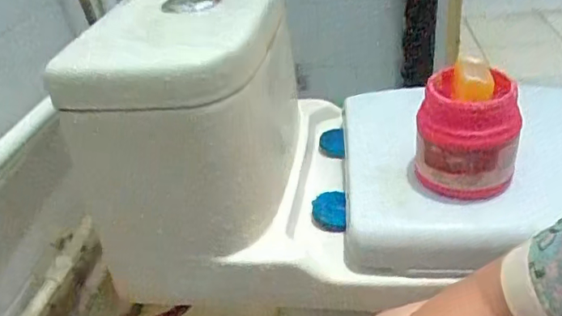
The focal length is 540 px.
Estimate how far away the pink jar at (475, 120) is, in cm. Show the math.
Edges: (467, 57), (467, 200)
True size: about 14.4 cm
Size in the image = 200 - 57 = 143 px
Distance = focal length * true size / size in the image = 540 * 14.4 / 143 = 54.4 cm
